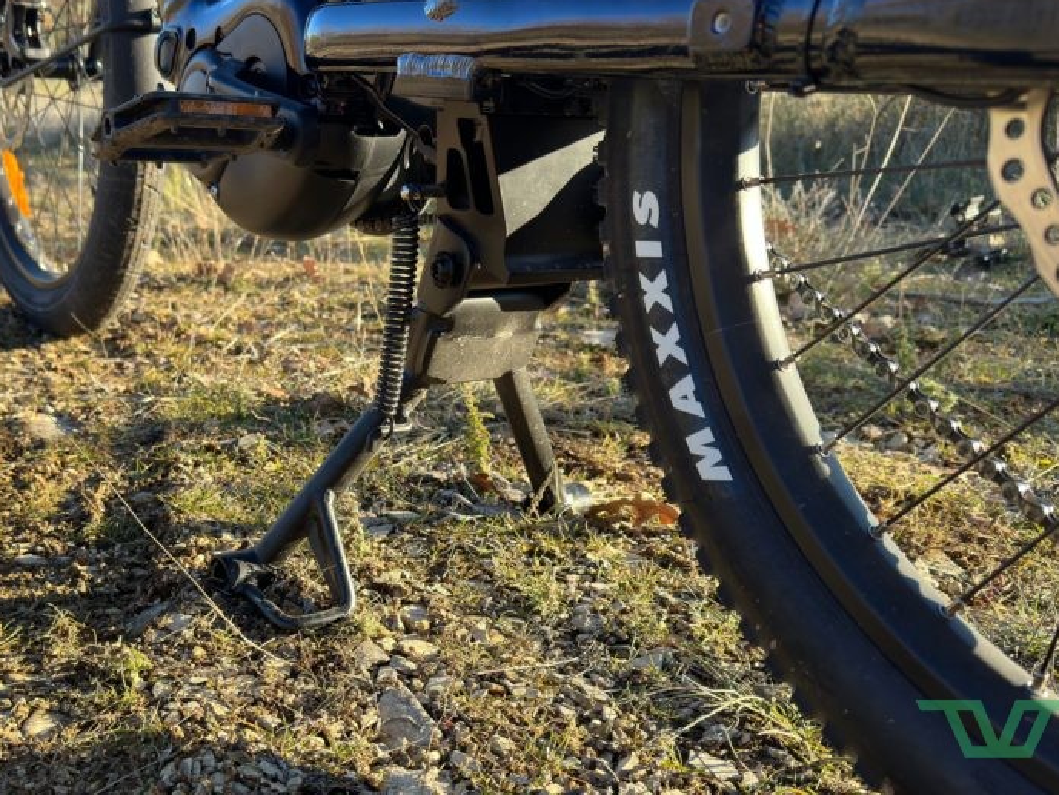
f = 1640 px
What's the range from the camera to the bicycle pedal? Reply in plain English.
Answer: The camera is separated from the bicycle pedal by 0.925 m.
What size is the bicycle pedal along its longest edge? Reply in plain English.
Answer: Judging from the image, the bicycle pedal is about 0.110 m long.
